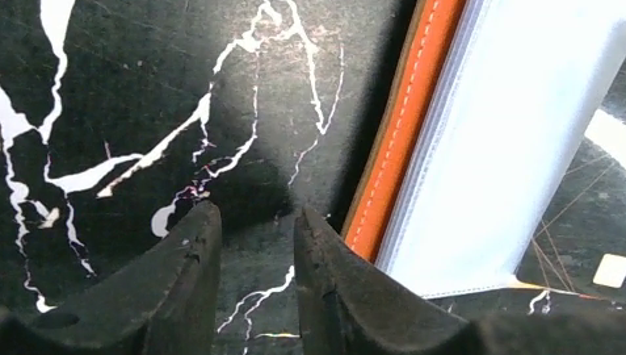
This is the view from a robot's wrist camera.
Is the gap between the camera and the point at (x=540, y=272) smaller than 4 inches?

no

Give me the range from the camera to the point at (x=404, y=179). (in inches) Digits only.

6.2

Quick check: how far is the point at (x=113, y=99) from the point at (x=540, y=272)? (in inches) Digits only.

5.4

